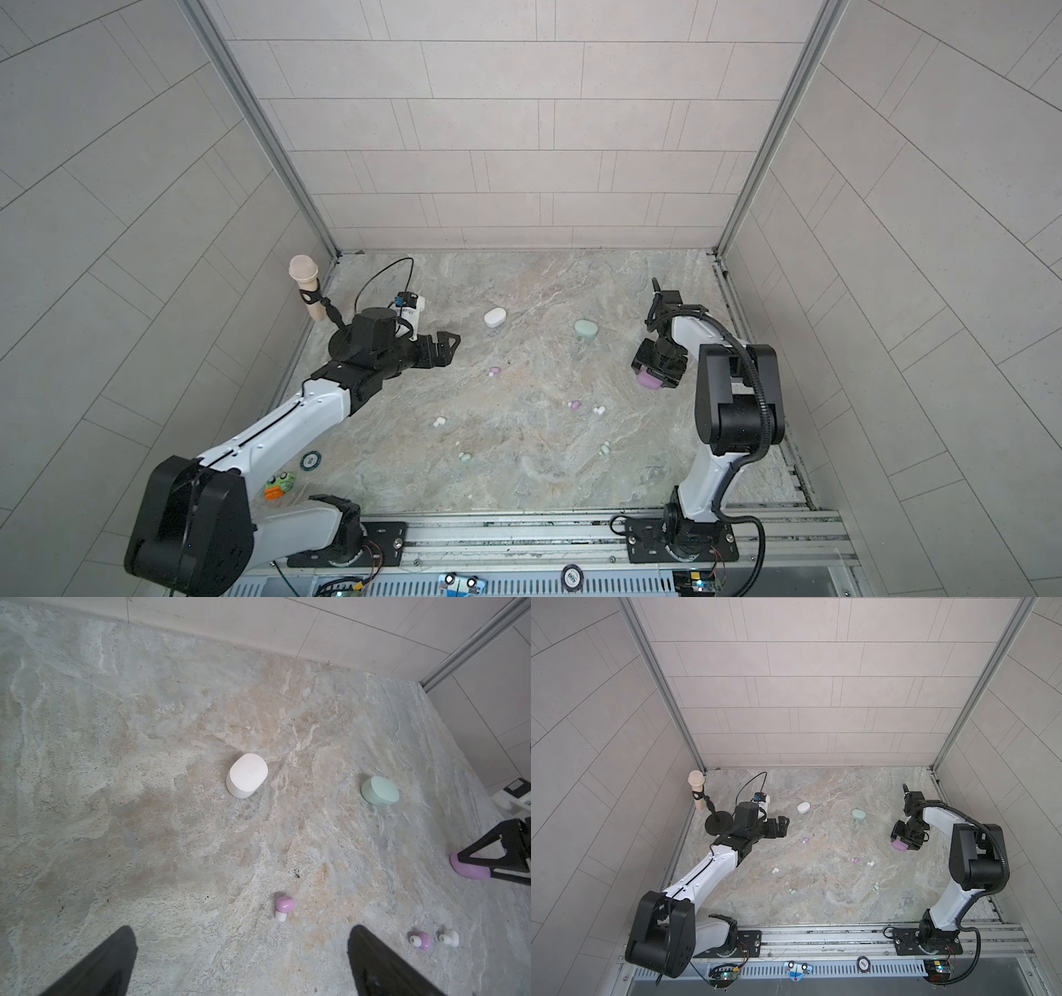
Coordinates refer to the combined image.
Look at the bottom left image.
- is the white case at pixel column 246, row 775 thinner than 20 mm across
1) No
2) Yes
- 1) No
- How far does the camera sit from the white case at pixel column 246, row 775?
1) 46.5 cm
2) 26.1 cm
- 2) 26.1 cm
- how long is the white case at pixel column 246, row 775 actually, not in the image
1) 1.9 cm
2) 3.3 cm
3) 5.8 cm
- 3) 5.8 cm
